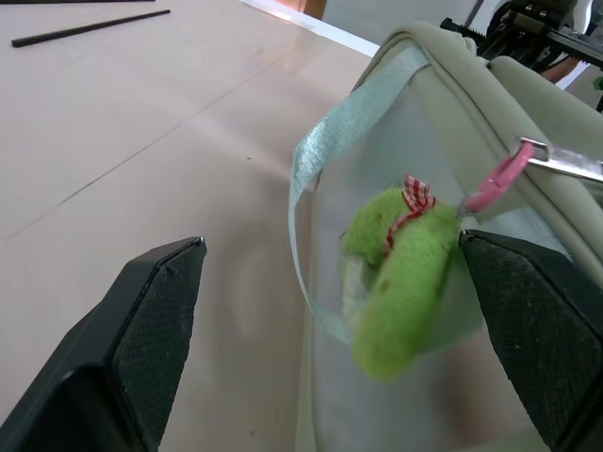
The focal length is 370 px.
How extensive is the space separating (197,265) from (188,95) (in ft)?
1.024

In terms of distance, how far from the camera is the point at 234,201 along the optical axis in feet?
0.901

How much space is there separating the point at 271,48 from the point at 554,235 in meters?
0.506

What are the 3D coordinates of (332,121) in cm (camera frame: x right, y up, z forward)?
(1.2, 4.6, 16.1)

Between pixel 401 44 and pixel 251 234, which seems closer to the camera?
pixel 401 44

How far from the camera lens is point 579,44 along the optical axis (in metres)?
0.239

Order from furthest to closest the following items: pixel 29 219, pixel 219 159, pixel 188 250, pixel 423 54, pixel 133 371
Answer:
pixel 219 159, pixel 29 219, pixel 423 54, pixel 188 250, pixel 133 371

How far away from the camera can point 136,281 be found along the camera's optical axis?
7.2 centimetres

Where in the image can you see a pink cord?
(492, 184)

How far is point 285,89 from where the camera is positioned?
43.5 cm

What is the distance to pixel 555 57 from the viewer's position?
255 millimetres

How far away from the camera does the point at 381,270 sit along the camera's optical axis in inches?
4.02

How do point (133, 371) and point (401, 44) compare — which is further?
point (401, 44)

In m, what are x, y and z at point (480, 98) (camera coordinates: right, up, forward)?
(0.059, 0.044, 0.124)

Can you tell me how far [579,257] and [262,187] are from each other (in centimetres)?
23.3

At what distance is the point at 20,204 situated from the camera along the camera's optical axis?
0.218m

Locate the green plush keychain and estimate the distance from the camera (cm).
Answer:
[404, 267], 9.3 cm

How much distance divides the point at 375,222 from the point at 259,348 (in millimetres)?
116

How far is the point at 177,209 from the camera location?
0.253 m
